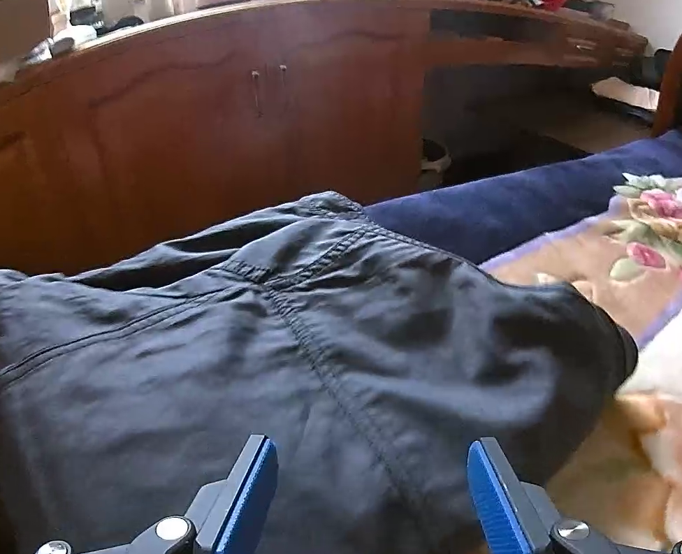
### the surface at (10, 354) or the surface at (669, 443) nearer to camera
surface at (10, 354)

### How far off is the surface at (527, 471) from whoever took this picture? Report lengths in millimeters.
142

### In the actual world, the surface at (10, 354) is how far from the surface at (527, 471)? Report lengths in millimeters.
213

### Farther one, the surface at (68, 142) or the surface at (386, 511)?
surface at (68, 142)

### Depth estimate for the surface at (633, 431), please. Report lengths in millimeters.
188

